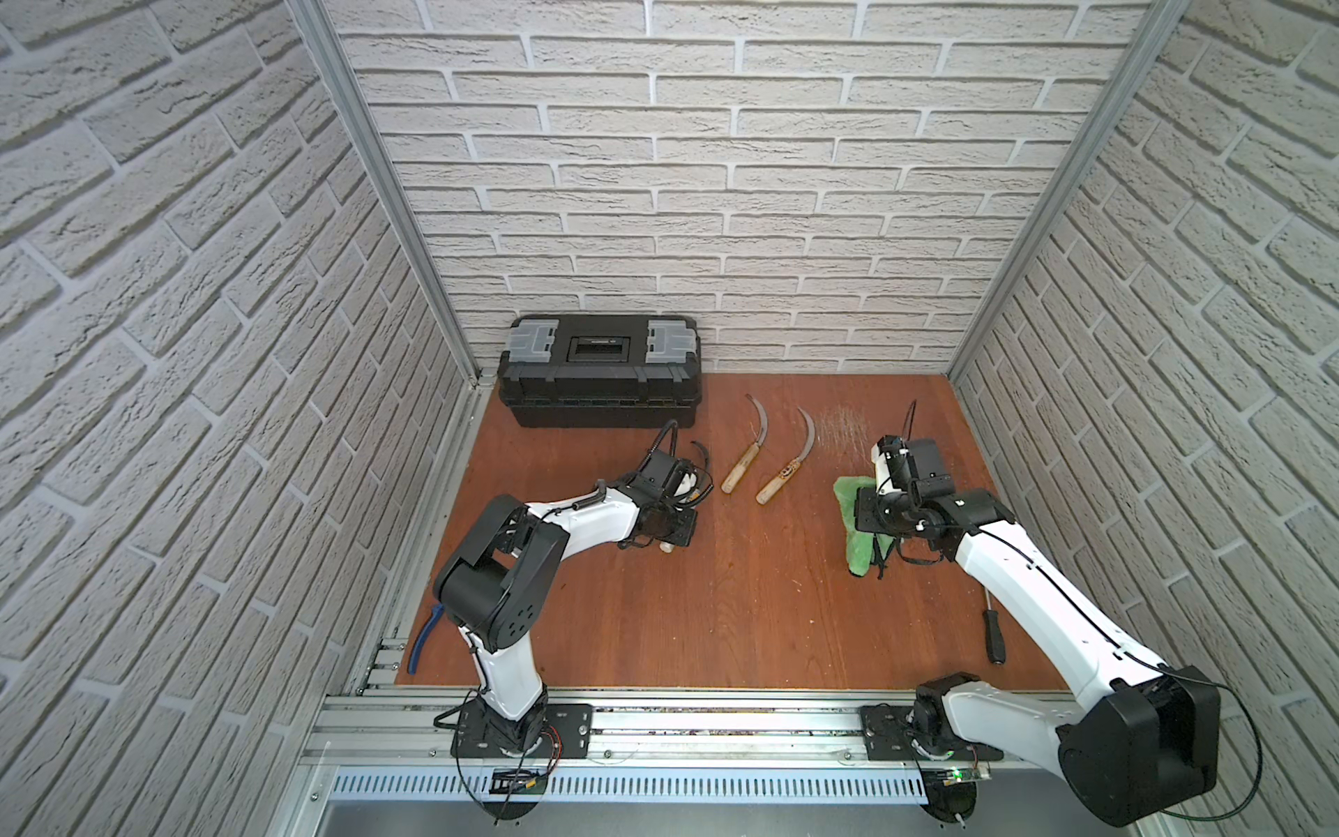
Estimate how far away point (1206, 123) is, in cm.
65.9
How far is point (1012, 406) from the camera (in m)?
1.053
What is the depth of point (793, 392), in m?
1.201
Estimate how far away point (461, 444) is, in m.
1.118
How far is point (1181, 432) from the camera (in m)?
0.688
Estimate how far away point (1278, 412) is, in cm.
57.2
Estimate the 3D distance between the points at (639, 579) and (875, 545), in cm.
41.3
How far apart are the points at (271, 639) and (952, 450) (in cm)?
123.1
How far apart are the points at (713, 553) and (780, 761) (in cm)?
33.6
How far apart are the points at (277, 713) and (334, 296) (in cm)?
59.7
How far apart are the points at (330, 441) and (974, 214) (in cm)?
119.2
